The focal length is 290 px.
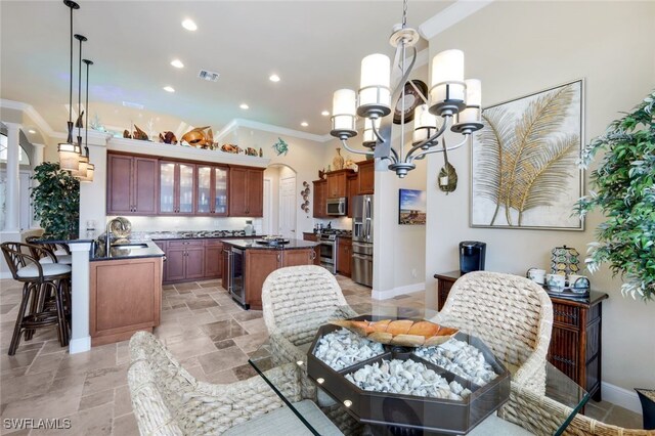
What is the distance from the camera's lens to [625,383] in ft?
6.65

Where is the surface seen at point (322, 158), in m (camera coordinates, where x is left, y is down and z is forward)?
(0.13, -1.65, 7.98)

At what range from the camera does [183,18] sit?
330cm

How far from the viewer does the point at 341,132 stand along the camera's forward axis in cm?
171

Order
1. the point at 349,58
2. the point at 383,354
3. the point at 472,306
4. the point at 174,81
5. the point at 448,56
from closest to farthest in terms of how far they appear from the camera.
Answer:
the point at 383,354
the point at 448,56
the point at 472,306
the point at 349,58
the point at 174,81

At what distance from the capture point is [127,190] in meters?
5.46

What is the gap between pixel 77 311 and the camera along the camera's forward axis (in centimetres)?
284

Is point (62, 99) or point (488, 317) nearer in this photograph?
point (488, 317)

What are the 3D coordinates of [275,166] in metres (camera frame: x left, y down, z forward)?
(1.45, -1.45, 8.08)

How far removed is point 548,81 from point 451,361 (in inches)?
100

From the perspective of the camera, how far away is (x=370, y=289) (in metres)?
5.46

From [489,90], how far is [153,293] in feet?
13.7

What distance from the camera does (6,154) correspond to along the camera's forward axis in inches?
233

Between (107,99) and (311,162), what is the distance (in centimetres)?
449

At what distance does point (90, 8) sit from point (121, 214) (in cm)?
345

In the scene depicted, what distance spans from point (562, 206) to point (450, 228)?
1.01 meters

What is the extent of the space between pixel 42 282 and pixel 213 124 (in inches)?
206

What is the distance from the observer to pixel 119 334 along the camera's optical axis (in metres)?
3.11

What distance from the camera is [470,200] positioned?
2936 mm

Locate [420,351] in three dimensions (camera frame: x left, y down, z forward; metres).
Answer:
(-0.36, 0.52, 1.13)

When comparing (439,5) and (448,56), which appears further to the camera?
(439,5)

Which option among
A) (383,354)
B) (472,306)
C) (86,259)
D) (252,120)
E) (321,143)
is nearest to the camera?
(383,354)

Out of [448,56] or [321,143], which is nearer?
[448,56]
